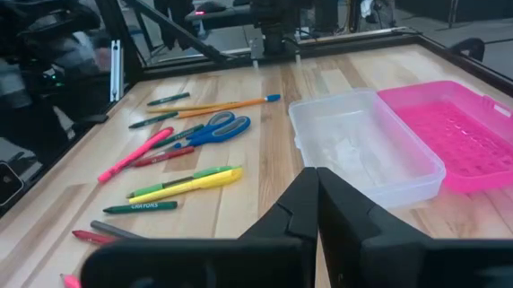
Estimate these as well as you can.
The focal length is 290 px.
Seen from the wrist camera, the yellow-green highlighter at (186, 183) sits off the gripper axis vertically, at 13.3 cm down.
Looking down the gripper's axis, the fingertips are behind the yellow-green highlighter at (186, 183) by 21.5 cm.
To reach the yellow-green highlighter at (186, 183), the hand has to go left.
